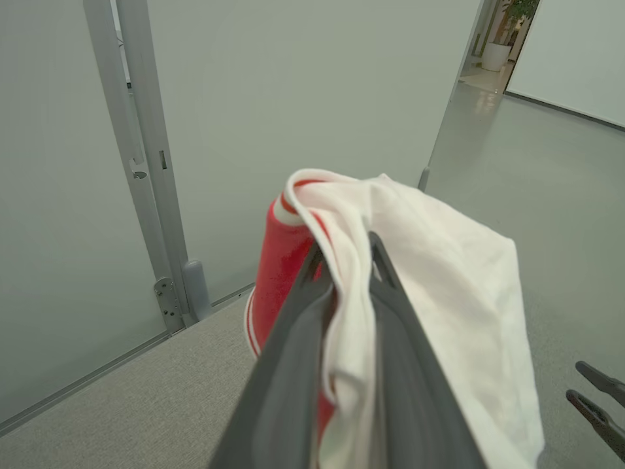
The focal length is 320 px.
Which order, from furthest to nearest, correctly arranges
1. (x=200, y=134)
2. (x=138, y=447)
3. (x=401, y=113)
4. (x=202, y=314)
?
(x=401, y=113) > (x=202, y=314) > (x=200, y=134) > (x=138, y=447)

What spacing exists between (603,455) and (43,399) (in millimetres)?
911

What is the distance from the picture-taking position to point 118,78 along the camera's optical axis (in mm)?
453

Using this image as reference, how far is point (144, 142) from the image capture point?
52.9cm

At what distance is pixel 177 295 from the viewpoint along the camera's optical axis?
28.98 inches

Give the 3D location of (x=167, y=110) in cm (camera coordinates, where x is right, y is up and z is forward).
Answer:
(-23.7, 20.5, 52.7)

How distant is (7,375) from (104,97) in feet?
1.64

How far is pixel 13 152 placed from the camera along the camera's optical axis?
0.42m

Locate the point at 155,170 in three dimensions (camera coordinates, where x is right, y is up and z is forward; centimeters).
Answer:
(-27.2, 11.3, 56.6)

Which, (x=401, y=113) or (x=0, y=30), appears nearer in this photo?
(x=0, y=30)

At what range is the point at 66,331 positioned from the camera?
23.26 inches

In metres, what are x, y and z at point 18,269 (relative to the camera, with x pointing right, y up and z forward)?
(-0.440, -0.053, 0.488)

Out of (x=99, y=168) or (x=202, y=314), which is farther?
(x=202, y=314)

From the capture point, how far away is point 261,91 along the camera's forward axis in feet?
2.03

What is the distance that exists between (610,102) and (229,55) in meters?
4.14

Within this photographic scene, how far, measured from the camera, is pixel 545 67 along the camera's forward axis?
319.4 centimetres

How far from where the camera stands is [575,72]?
3040 millimetres

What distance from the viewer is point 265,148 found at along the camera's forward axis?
69.5 centimetres

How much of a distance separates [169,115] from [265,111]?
190 millimetres

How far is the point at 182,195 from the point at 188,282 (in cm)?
21.3

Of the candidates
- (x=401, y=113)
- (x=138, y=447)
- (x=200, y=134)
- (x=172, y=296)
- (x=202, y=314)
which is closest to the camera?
(x=138, y=447)

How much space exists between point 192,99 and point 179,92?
2.4 cm

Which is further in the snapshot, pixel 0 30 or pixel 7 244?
pixel 7 244
